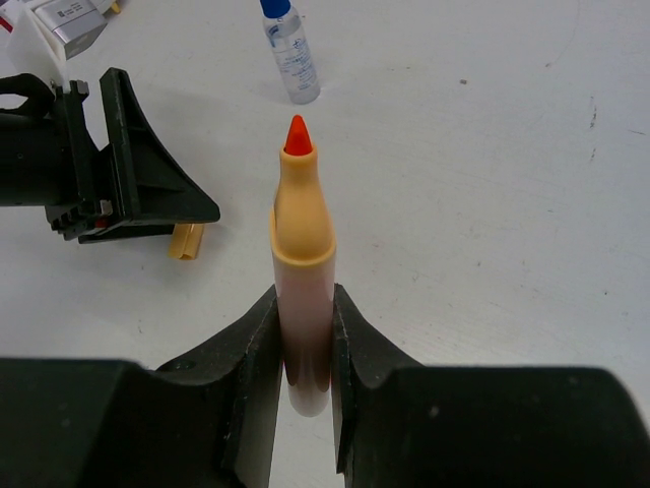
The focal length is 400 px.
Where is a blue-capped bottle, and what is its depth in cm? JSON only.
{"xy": [289, 51], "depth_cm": 34.1}
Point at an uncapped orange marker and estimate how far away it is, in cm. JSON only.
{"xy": [303, 254], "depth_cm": 8.8}
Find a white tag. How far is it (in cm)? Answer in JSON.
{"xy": [39, 49], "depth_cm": 25.4}
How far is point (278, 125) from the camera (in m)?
0.39
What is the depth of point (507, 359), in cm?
26.0
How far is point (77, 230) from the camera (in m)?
0.27
